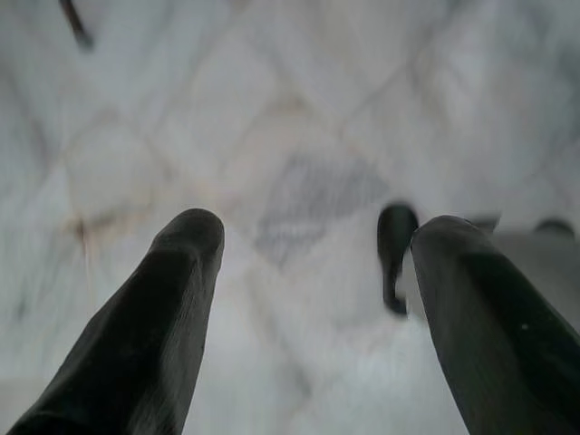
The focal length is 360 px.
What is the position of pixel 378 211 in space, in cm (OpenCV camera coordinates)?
(13.3, -1.1, 56.3)

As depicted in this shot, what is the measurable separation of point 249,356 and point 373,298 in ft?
0.73

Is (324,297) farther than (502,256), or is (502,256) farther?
(324,297)

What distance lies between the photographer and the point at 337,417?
58.5 cm

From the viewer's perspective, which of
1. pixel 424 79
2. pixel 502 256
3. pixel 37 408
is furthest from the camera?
pixel 424 79

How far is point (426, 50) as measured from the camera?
541mm

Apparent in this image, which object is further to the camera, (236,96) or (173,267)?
(236,96)

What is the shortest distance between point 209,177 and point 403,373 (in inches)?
17.12

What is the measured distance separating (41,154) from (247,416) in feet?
1.84

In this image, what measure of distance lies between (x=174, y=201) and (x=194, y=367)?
544 mm

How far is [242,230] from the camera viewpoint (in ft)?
1.92

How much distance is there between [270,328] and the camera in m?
0.59

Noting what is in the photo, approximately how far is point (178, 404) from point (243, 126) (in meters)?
0.54

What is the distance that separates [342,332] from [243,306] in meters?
0.16

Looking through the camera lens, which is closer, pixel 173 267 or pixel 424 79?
pixel 173 267

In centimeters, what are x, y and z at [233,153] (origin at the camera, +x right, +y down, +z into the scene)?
(-9.2, -10.3, 57.8)

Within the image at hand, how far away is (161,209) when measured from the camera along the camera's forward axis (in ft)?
1.95

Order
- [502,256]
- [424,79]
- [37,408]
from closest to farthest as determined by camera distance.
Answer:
[37,408] → [502,256] → [424,79]

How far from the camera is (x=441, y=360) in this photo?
8.6 centimetres

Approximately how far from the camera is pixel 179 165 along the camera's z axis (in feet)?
1.93

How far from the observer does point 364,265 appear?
0.57 meters

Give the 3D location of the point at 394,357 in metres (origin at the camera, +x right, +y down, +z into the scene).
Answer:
(0.161, 0.217, 0.570)

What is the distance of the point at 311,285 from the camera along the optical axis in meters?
0.58
